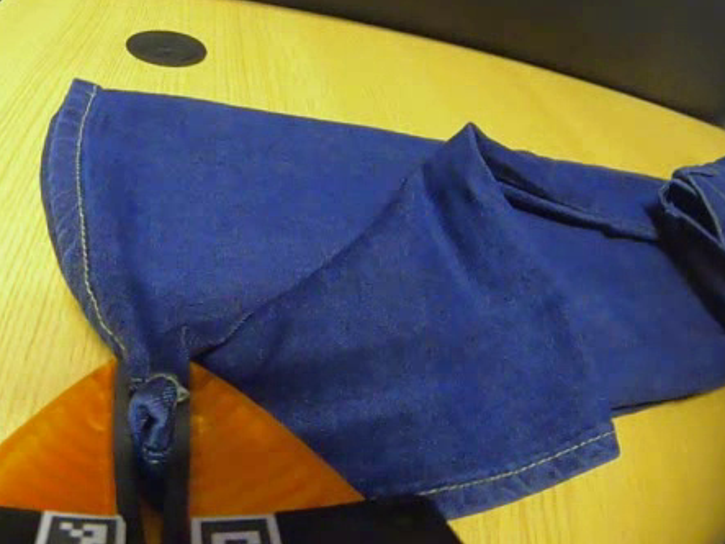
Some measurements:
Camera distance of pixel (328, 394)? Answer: about 166 millimeters
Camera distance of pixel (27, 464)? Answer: about 85 millimeters
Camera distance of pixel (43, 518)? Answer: about 67 millimeters
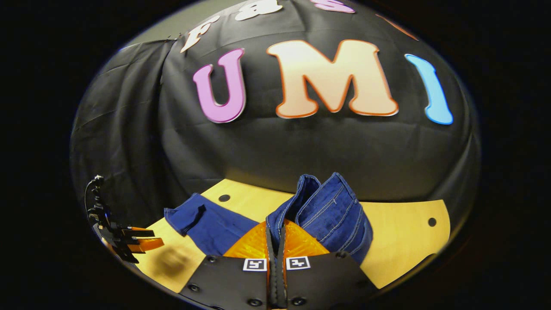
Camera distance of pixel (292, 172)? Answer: about 492 millimeters
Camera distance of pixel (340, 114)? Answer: about 340 millimeters
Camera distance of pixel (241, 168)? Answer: about 577 millimeters
